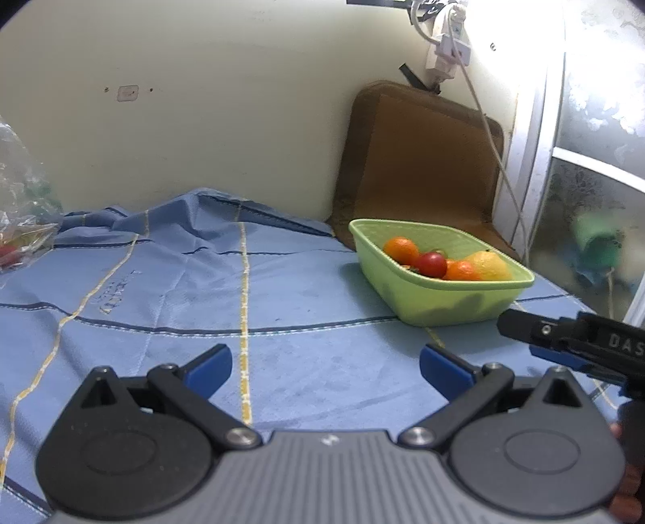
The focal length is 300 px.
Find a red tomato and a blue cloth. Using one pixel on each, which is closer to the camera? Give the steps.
Red tomato: pixel (431, 264), depth: about 25.9 cm
Blue cloth: pixel (282, 282), depth: about 29.5 cm
Comparison: 25.9 < 29.5
Closer: red tomato
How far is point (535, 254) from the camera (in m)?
0.58
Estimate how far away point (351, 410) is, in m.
0.17
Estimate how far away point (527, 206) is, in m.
0.57
